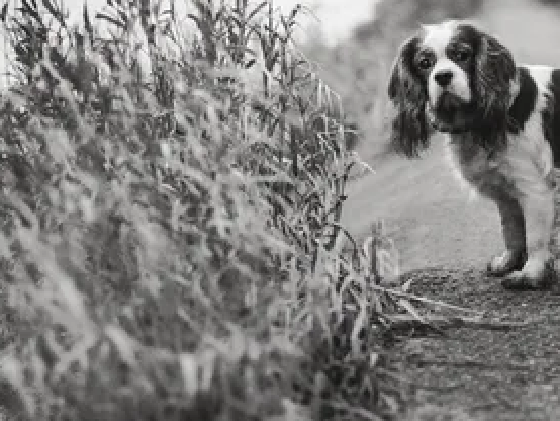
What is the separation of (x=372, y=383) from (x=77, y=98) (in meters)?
1.48

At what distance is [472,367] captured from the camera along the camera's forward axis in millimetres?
2777

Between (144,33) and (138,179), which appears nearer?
(138,179)

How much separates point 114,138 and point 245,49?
2.66 ft

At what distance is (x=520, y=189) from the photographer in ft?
12.3

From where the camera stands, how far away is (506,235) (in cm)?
394

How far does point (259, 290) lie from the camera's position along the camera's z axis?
8.46ft

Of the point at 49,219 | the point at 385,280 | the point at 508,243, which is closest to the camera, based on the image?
the point at 49,219

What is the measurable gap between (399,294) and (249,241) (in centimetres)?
81

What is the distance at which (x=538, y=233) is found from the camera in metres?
3.69

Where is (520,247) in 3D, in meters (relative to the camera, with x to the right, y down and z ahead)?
(1.05, 0.16, 3.93)

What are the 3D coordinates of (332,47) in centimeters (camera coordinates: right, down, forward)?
(65, -200, 1113)

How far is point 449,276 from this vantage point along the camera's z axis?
13.1ft

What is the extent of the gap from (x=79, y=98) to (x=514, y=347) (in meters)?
1.71

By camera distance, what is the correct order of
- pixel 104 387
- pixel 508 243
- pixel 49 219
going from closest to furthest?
1. pixel 104 387
2. pixel 49 219
3. pixel 508 243

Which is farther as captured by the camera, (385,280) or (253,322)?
(385,280)

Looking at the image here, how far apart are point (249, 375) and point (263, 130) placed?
1282 millimetres

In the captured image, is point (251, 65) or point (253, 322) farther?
point (251, 65)

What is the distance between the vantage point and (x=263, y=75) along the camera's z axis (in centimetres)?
340

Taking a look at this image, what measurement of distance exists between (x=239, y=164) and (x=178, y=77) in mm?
397

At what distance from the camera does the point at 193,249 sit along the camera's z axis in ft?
8.26

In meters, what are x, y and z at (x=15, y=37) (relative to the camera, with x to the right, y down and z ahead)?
(-0.99, -0.65, 3.51)

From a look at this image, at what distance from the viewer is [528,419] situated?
7.82 feet
